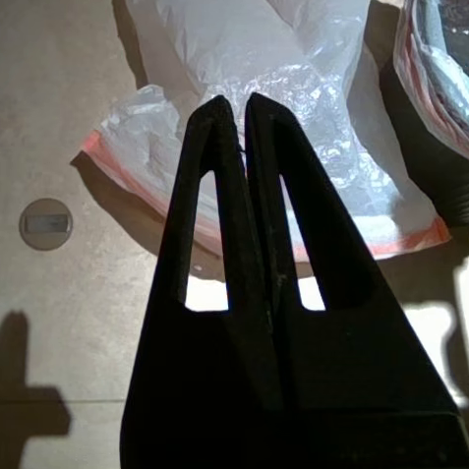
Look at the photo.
Does the small round floor plate have a width larger than 2.8cm? yep
